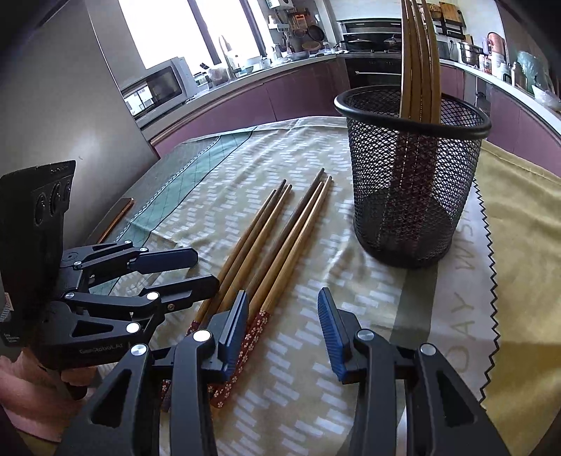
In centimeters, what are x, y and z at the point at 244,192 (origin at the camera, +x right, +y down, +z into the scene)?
(-4.2, -5.8, 24.1)

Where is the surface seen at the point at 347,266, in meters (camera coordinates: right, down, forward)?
(0.046, 0.016, 0.145)

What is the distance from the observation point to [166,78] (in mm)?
666

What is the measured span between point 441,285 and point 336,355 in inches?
3.62

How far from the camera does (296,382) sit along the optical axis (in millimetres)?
104

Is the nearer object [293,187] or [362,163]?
[362,163]

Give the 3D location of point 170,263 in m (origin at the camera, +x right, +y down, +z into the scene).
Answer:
(-0.096, 0.018, 0.169)

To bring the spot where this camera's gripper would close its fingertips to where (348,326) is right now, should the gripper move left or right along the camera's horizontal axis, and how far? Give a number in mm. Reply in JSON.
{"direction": "right", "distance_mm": 29}

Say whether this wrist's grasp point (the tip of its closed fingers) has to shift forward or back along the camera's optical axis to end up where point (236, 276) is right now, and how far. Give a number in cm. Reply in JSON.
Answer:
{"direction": "forward", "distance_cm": 3.0}

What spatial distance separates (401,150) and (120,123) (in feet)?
2.243

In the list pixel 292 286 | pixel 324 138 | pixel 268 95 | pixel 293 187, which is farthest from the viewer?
pixel 268 95

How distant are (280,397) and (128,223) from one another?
34.4cm

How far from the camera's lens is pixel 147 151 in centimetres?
52.4

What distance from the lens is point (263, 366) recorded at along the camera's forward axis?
0.115 metres

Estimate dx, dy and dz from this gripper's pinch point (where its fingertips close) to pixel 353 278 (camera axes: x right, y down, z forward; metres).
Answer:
(0.047, -0.013, 0.008)

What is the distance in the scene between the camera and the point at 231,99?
32.70 inches

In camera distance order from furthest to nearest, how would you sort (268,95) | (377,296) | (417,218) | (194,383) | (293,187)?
1. (268,95)
2. (293,187)
3. (377,296)
4. (417,218)
5. (194,383)

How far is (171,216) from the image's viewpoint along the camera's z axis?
10.12 inches

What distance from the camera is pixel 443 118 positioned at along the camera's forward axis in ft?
0.298

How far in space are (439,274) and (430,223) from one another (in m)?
0.044

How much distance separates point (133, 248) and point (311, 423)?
18.7cm

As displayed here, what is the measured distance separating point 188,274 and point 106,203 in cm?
50.6

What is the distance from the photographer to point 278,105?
1.124m

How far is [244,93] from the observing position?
87.9 cm

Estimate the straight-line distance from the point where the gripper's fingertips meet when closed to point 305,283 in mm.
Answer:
25

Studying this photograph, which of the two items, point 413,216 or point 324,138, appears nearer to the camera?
point 413,216

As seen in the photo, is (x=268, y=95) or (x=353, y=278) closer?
(x=353, y=278)
